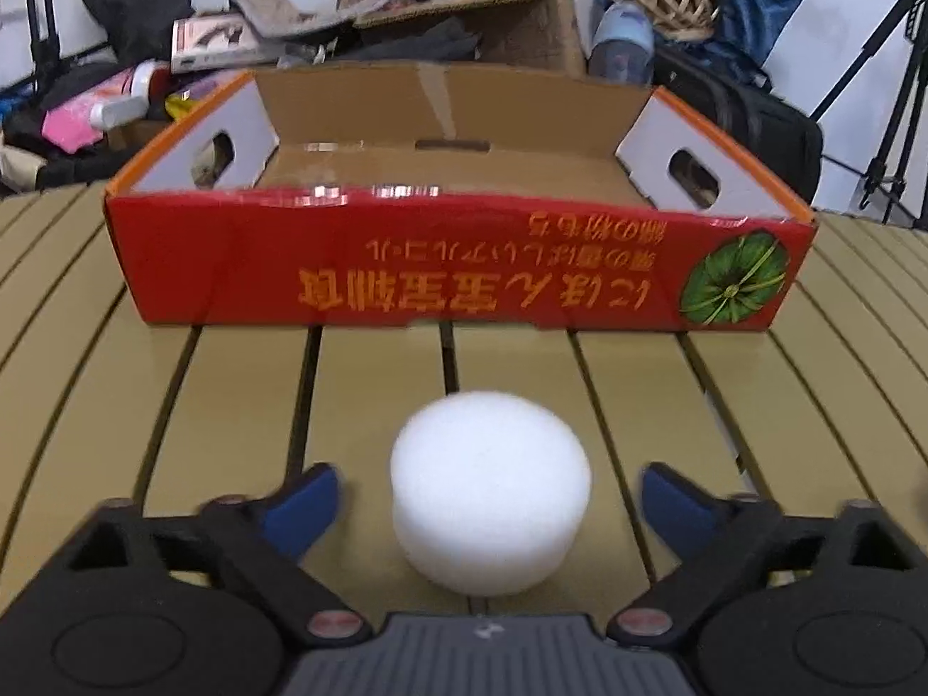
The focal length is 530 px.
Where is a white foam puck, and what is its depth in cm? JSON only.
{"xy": [491, 491], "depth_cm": 14.2}
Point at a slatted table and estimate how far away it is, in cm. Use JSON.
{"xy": [850, 402], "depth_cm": 23.6}
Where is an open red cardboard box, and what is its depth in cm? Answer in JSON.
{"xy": [453, 268], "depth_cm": 21.9}
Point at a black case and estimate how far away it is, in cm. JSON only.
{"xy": [743, 125], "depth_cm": 40.5}
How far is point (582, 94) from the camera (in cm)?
39.4
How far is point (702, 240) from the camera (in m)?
0.219
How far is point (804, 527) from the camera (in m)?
0.081
